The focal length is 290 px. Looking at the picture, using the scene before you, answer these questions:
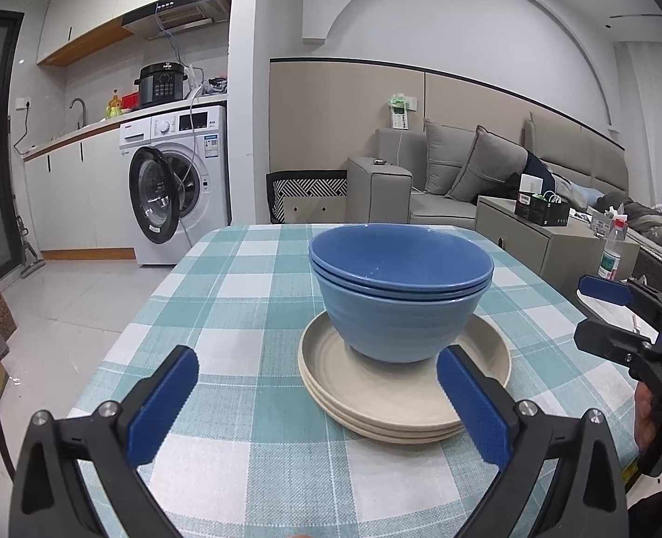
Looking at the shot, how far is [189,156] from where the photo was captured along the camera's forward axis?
118.4cm

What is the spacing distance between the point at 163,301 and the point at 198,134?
1110mm

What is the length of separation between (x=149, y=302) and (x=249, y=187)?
3.565ft

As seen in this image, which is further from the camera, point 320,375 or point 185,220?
point 185,220

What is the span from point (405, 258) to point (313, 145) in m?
1.665

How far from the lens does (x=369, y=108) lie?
1.649 m

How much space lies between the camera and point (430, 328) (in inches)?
7.78

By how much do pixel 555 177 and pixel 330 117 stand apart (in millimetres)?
1464

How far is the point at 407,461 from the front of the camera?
178 millimetres

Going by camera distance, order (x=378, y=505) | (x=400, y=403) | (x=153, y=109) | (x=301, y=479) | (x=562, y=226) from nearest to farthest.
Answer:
(x=378, y=505)
(x=301, y=479)
(x=400, y=403)
(x=562, y=226)
(x=153, y=109)

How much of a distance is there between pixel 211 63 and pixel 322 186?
1.203 metres

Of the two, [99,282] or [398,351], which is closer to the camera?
[398,351]

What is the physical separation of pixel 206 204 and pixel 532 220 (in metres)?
1.385

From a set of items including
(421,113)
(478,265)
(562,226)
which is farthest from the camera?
(421,113)

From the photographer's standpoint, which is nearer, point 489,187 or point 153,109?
point 153,109

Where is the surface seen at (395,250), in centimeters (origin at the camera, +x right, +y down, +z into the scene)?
(7.1, -2.0, 30.8)

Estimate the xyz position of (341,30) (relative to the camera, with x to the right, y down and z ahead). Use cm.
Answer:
(9.2, -160.0, 142.2)

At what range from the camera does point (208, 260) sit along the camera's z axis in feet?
1.613

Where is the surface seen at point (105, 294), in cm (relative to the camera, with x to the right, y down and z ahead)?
(-119.1, 14.3, 116.0)

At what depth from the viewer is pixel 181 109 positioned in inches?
43.89

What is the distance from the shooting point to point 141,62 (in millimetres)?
1348

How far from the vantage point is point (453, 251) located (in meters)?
0.276

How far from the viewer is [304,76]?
1.535 meters
